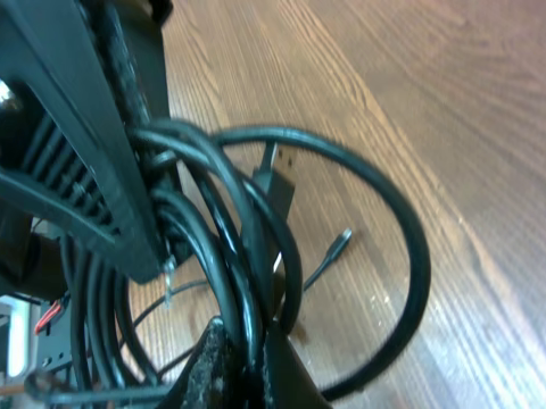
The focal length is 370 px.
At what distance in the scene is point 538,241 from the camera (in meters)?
0.279

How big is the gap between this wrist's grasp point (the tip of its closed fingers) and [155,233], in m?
0.039

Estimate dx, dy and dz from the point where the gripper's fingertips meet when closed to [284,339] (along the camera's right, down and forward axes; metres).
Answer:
(0.007, -0.005, -0.014)

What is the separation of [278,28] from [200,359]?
1.732 feet

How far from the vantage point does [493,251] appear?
28.7 cm

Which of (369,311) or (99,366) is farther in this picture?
(369,311)

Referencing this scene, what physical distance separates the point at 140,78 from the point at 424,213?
0.276 m

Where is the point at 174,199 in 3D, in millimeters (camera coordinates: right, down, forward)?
(-27, -1, 100)

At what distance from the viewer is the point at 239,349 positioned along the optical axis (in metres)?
0.079

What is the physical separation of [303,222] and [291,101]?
162 millimetres

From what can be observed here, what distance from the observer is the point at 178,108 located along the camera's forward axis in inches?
20.54

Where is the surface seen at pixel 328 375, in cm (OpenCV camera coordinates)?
(4.2, 13.3, 28.9)

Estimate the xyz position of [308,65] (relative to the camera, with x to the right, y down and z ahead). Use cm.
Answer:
(4.4, -17.3, 46.0)

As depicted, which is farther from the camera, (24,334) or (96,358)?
(24,334)

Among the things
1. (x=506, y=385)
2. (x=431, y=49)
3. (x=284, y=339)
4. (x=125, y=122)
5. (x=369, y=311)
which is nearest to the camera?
(x=284, y=339)

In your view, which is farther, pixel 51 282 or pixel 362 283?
pixel 51 282

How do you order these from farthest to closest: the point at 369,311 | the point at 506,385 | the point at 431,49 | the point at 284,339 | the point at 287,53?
1. the point at 287,53
2. the point at 431,49
3. the point at 369,311
4. the point at 506,385
5. the point at 284,339

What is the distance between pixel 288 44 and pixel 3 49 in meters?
0.453

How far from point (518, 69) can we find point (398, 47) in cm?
12.2

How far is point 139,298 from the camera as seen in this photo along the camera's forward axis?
39.1 cm

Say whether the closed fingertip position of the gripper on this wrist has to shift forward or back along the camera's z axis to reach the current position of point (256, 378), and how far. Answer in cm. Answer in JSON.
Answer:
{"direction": "back", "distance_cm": 1.7}

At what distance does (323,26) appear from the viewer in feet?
1.585

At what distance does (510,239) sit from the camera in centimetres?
28.6

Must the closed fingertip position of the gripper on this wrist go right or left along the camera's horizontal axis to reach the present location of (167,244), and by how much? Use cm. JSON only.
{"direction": "left", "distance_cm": 2.5}

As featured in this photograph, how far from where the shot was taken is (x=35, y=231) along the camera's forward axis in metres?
0.363

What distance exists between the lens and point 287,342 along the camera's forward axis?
0.080 m

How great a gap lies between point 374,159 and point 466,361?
0.613 ft
